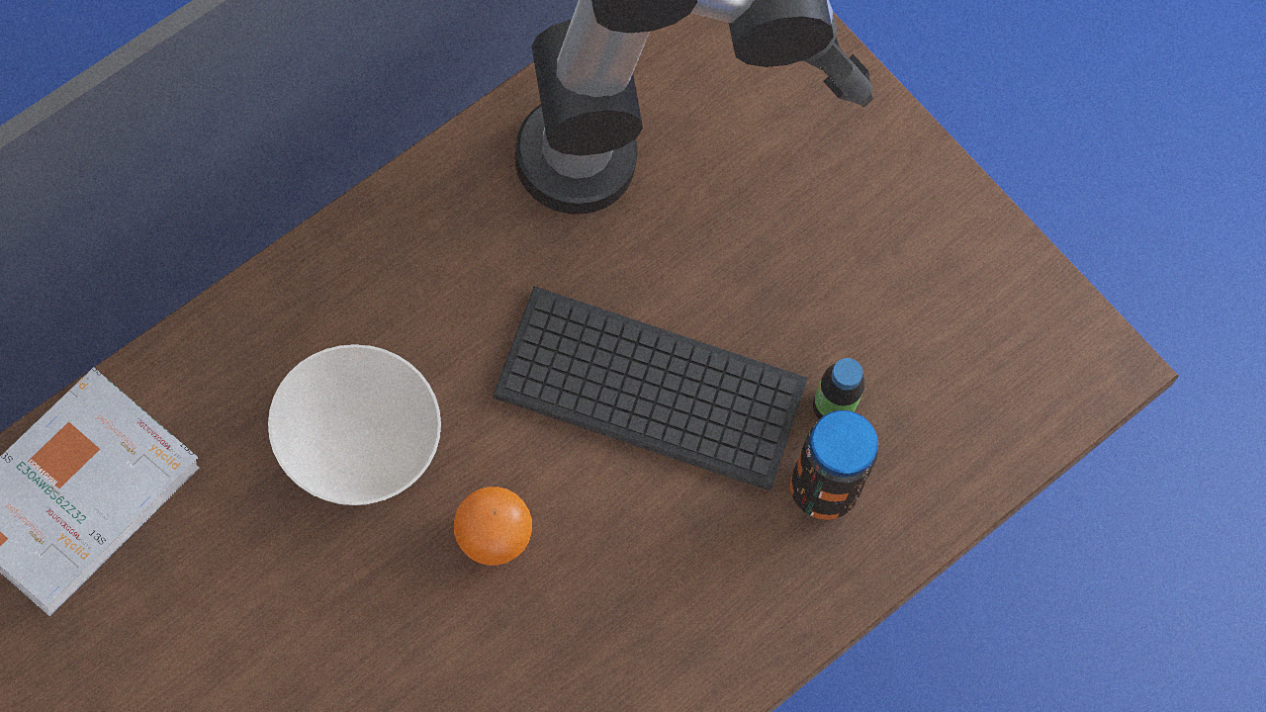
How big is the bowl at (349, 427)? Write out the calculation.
True size: about 16.7 cm
Edges: (295, 482), (412, 366)
Apparent size = sqrt((412 - 295)^2 + (482 - 366)^2) = 165 px
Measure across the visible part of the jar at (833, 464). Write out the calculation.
True size: about 7.1 cm
Edges: (801, 450), (867, 479)
Apparent size = sqrt((867 - 801)^2 + (479 - 450)^2) = 72 px
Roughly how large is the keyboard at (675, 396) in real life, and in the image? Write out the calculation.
True size: about 30.0 cm
Edges: (512, 341), (788, 434)
Apparent size = sqrt((788 - 512)^2 + (434 - 341)^2) = 291 px
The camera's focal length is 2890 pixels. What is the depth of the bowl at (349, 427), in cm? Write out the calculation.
Distance from the camera = focal length * true size / apparent size = 2890 * 16.7 / 165 = 292.5 cm
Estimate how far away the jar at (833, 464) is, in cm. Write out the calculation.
Distance from the camera = focal length * true size / apparent size = 2890 * 7.1 / 72 = 285.0 cm
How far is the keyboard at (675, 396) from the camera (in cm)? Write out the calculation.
Distance from the camera = focal length * true size / apparent size = 2890 * 30.0 / 291 = 297.9 cm
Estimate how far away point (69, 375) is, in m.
3.341
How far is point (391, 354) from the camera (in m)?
2.916
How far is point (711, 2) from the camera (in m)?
2.720
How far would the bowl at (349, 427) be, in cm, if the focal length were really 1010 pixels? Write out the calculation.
Distance from the camera = focal length * true size / apparent size = 1010 * 16.7 / 165 = 102.2 cm
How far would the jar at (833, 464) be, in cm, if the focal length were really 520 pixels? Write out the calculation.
Distance from the camera = focal length * true size / apparent size = 520 * 7.1 / 72 = 51.3 cm
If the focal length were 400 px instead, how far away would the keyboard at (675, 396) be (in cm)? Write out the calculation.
Distance from the camera = focal length * true size / apparent size = 400 * 30.0 / 291 = 41.2 cm
